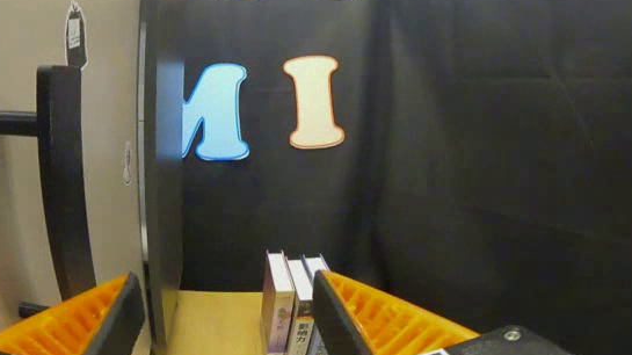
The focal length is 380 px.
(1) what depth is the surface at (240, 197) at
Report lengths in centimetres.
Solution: About 106.9cm
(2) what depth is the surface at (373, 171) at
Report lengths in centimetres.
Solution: About 115.6cm
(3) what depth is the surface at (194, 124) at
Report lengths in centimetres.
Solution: About 100.6cm
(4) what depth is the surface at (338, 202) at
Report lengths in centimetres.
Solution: About 113.6cm
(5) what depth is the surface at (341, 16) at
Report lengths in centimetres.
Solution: About 106.0cm
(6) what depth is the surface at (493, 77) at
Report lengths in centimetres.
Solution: About 84.1cm
